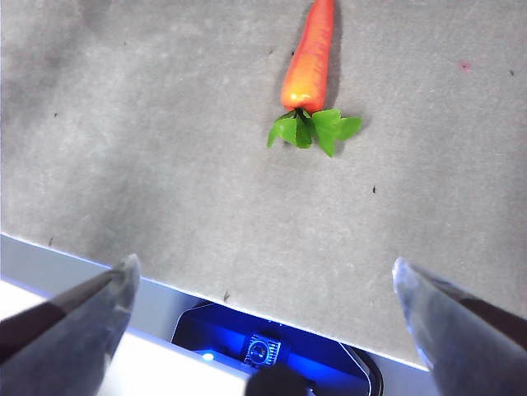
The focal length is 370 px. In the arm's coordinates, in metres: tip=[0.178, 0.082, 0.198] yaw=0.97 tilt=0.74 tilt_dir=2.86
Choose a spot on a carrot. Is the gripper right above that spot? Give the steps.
Carrot: at (310, 58)
Where the gripper would land: (331, 298)
Offset right in the image: about -0.005 m
Offset up in the image: about 0.205 m
Image right, in the arm's axes = (cos(yaw), sin(yaw)) = (cos(0.97), sin(0.97)) = (0.565, 0.825)
Image up, in the arm's axes = (-sin(yaw), cos(yaw)) = (-0.825, 0.565)
Move = offset right * image right + offset up * image up = -0.005 * (0.565, 0.825) + 0.205 * (-0.825, 0.565) = (-0.172, 0.112) m
Goal = tip + move = (0.178, 0.082) + (-0.172, 0.112) = (0.006, 0.194) m
Distance to move = sqrt((-0.172)^2 + 0.112^2) = 0.205 m
Lined up (within 0.02 m)? 0.205 >= 0.02, so no
